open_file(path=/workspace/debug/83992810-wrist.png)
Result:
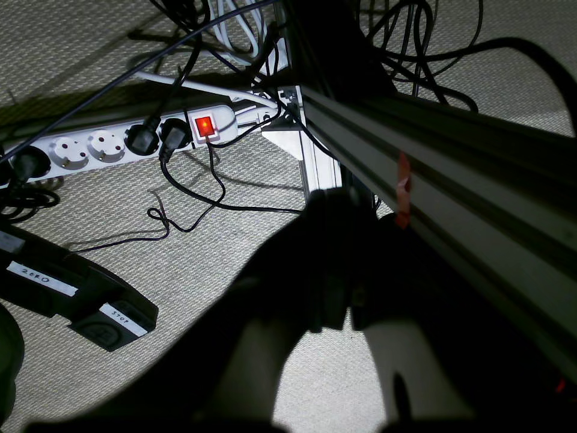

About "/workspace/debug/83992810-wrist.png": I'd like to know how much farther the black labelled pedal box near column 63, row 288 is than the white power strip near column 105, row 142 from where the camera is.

Depth difference is 136 mm.

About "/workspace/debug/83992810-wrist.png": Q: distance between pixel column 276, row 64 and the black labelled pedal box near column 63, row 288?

Roughly 475 mm in a straight line.

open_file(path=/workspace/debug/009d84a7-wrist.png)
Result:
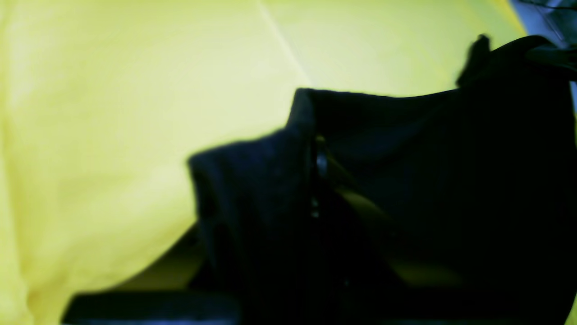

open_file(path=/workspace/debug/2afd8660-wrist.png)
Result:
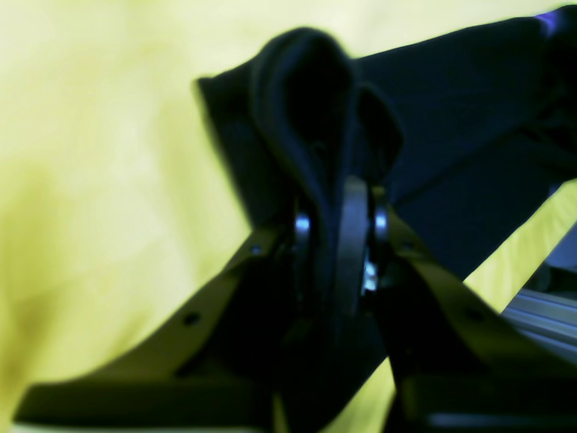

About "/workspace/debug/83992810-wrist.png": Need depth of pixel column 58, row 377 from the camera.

Maybe 681 mm.

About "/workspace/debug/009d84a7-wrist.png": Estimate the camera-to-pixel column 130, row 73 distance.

174 mm or so.

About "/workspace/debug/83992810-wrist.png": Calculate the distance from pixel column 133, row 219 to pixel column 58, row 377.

That's roughly 379 mm.

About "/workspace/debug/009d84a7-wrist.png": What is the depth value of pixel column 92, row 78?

Around 166 mm.

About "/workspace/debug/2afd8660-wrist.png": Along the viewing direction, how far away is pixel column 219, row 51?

Depth: 176 mm.

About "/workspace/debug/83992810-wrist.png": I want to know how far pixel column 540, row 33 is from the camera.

Somewhere near 497 mm.

